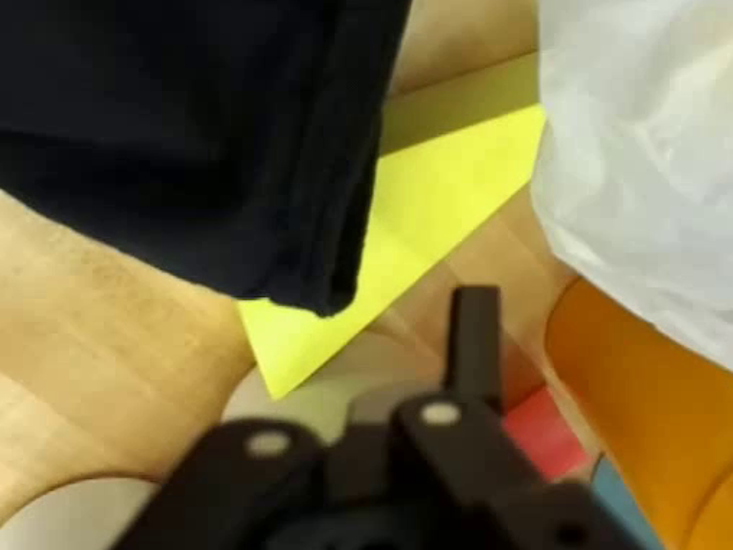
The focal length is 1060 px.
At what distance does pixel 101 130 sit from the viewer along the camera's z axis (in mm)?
262

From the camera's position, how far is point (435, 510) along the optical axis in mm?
110

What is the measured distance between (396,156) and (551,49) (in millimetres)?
85

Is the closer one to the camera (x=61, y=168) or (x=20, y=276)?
(x=61, y=168)

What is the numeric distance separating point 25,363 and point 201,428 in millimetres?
68

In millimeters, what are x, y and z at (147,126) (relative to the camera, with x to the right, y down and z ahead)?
(-52, -36, 264)

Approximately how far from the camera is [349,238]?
0.977ft

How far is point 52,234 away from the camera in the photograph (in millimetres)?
350

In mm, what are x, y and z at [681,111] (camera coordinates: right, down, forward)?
(72, -37, 233)

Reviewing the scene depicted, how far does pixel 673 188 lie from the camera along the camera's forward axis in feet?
0.802

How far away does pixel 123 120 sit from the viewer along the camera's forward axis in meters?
0.262

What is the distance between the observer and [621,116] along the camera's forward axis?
240mm

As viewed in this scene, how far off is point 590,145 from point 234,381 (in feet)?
0.632

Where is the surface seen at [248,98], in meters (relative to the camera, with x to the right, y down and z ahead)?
(-0.029, -0.045, 0.275)

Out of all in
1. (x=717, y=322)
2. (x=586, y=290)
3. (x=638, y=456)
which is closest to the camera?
(x=717, y=322)

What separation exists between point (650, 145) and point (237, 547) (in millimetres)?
168

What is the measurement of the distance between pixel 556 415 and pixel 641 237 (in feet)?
0.609

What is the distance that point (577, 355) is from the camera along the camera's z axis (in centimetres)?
39.3

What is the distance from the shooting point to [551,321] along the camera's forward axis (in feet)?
1.366

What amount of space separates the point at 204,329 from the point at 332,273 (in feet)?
0.337

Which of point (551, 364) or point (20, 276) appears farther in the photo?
point (551, 364)

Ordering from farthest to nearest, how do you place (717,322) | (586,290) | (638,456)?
(586,290) → (638,456) → (717,322)

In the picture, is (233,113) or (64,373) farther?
(64,373)
